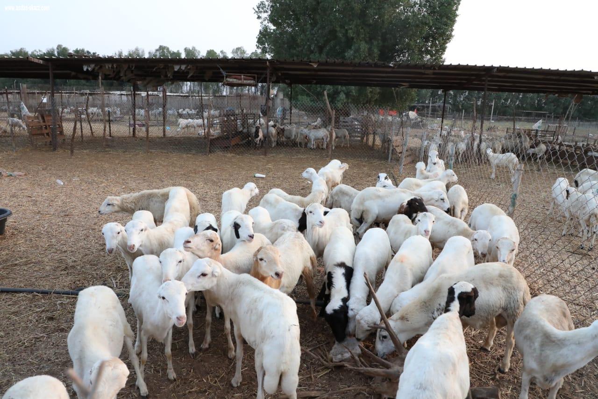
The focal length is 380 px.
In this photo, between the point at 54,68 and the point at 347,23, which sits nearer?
the point at 54,68

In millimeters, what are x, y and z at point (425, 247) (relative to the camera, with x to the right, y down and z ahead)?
(1657, 625, 4969)

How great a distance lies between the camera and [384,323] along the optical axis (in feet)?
11.7

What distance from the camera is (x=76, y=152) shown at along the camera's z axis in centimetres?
1584

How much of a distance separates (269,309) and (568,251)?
650 centimetres

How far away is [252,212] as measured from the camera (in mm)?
6078

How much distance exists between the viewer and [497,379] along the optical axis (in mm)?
3748

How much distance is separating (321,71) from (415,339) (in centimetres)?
1314

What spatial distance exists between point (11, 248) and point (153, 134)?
1985cm

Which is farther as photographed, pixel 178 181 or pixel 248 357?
pixel 178 181

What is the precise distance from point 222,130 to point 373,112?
9.20 meters

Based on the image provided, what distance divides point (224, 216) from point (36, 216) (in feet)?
15.1

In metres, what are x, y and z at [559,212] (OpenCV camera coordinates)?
(6.47, 0.32, 9.41)

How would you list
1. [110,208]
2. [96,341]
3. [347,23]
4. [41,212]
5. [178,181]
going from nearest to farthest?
[96,341] < [110,208] < [41,212] < [178,181] < [347,23]

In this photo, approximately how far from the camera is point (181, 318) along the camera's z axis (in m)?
3.14

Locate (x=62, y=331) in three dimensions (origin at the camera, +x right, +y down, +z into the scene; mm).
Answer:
(-2636, 1476, 4230)

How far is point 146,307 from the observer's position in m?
3.62

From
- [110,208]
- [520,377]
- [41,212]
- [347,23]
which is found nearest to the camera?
[520,377]

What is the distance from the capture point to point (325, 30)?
23.4 m

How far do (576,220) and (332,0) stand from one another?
1943 centimetres

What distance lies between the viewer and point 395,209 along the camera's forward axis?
6.94 meters

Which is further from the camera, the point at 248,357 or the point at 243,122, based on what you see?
the point at 243,122

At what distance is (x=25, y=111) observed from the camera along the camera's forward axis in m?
23.3
